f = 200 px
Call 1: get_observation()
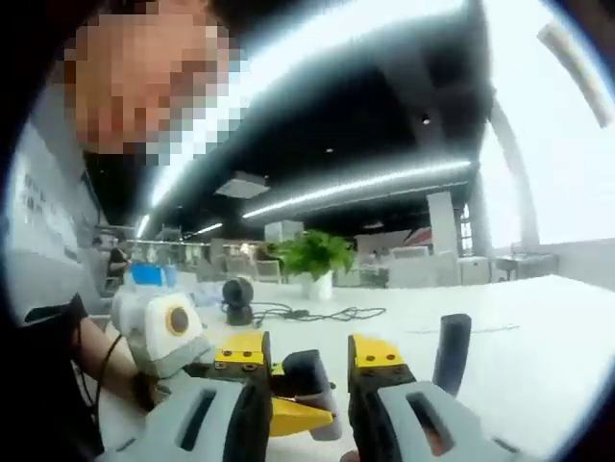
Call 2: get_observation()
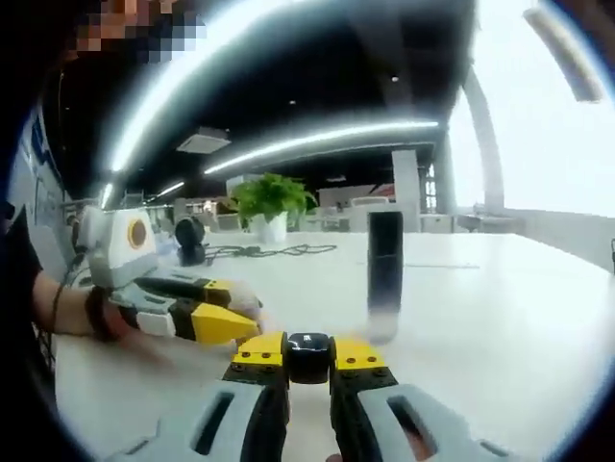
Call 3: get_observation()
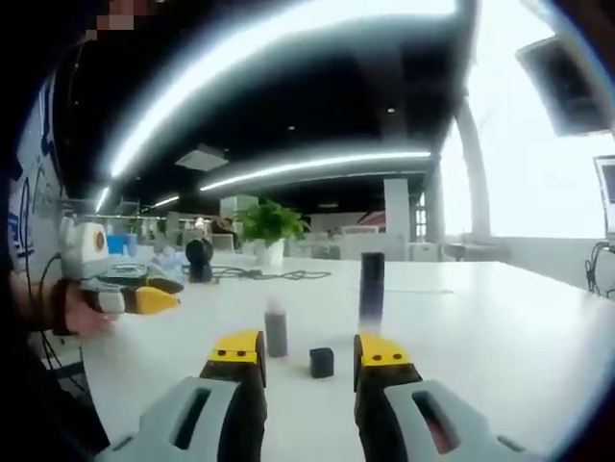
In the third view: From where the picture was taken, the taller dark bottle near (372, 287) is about 25 centimeters away.
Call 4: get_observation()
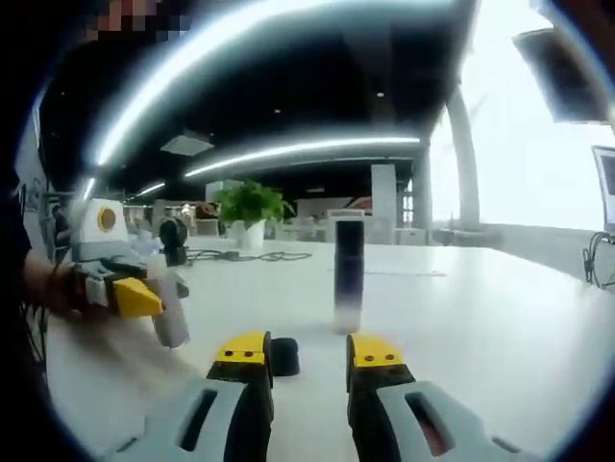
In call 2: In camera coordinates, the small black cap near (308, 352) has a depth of 9 centimeters.
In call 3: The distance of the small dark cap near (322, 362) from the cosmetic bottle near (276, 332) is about 7 centimeters.
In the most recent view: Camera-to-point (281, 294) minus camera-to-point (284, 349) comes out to 20 centimeters.
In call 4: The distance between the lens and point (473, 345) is 14 centimeters.
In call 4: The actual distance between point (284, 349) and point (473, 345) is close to 18 centimeters.
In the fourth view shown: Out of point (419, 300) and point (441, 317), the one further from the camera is point (419, 300).
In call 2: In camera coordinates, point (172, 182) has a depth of 438 centimeters.
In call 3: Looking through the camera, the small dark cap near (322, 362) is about 18 centimeters away.
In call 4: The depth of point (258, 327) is 22 centimeters.
